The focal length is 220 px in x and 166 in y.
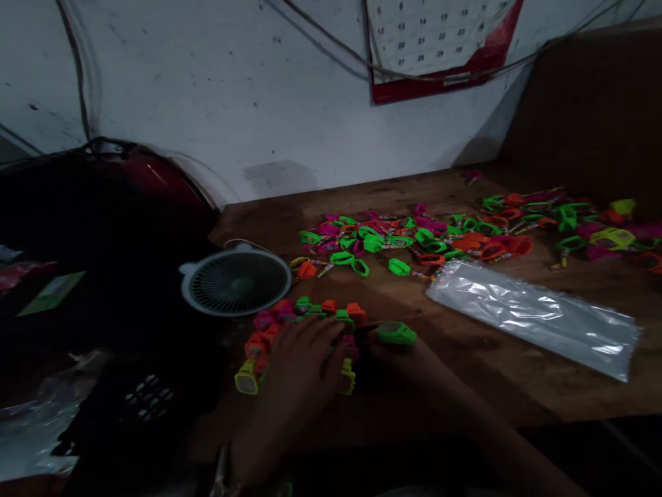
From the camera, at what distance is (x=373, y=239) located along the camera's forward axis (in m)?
0.54

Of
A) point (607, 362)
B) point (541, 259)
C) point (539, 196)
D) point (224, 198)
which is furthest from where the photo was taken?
point (224, 198)

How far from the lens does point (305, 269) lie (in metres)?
0.52

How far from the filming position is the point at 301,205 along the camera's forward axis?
2.696 feet

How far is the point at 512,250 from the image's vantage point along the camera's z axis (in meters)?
0.46

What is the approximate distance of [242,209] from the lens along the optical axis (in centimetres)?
88.5

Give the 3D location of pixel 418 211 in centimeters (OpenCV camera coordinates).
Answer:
(26.1, -14.6, 63.4)

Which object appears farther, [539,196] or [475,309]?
[539,196]

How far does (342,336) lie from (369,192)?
26.68 inches

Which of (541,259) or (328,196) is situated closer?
(541,259)

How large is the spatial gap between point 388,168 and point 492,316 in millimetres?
741

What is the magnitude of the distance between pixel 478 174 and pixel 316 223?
2.071 feet

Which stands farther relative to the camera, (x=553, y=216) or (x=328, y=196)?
(x=328, y=196)

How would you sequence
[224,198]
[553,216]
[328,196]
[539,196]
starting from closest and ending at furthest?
[553,216], [539,196], [328,196], [224,198]

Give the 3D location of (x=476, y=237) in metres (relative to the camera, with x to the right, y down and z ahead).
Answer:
(0.339, -0.035, 0.485)

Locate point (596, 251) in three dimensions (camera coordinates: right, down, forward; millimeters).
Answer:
(548, 7, 410)

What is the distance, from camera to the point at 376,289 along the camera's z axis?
46.0cm

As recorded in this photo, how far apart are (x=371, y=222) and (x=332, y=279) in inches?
8.89

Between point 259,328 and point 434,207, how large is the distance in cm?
62.8

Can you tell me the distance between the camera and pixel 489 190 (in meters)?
0.66

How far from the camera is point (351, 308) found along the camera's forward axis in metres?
0.33

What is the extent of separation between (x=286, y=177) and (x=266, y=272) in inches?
23.17

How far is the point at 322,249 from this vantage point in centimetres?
58.2
